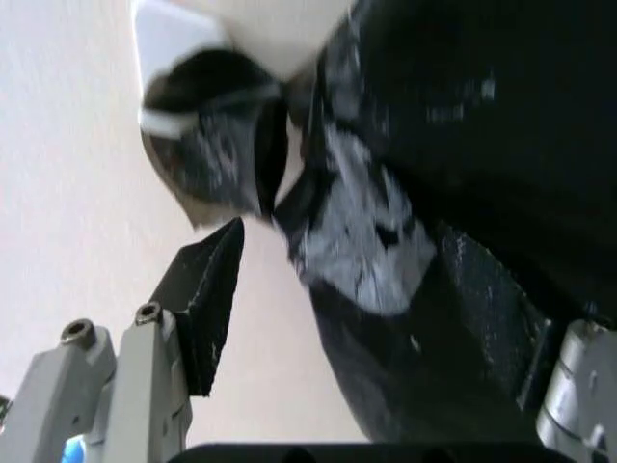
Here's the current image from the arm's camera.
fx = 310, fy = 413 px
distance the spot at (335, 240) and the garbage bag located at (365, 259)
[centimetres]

That's roughly 1.4 cm.

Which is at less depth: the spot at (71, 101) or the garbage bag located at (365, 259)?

The garbage bag located at (365, 259), by the look of it.

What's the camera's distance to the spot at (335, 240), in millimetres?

Somewhere near 133 mm.

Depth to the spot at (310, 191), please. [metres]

Approximately 0.134 m.

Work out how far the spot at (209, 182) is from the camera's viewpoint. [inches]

5.3 in from the camera.

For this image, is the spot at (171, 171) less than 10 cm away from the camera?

No.

